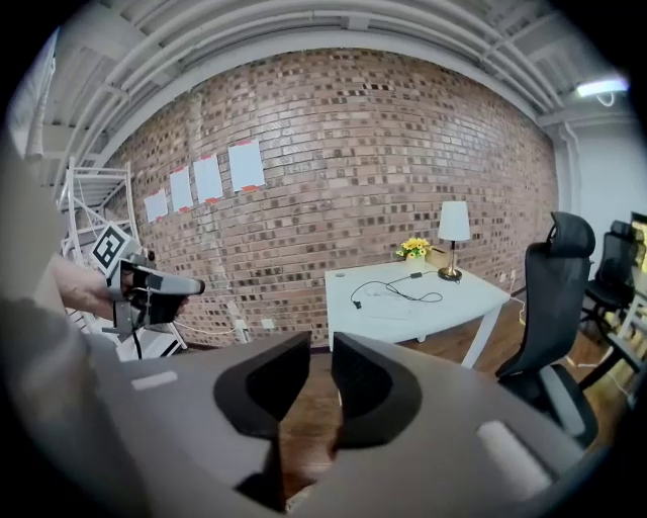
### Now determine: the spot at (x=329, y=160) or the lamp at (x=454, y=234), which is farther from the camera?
Looks like the spot at (x=329, y=160).

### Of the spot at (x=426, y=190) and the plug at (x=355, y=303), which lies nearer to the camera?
That's the plug at (x=355, y=303).

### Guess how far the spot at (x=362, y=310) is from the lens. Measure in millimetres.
Approximately 562 mm.

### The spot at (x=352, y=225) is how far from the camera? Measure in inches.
The depth is 36.1 in.

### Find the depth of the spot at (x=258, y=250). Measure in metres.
Somewhere near 0.948 m.

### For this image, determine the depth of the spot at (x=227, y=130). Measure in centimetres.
Maybe 71.7 cm.

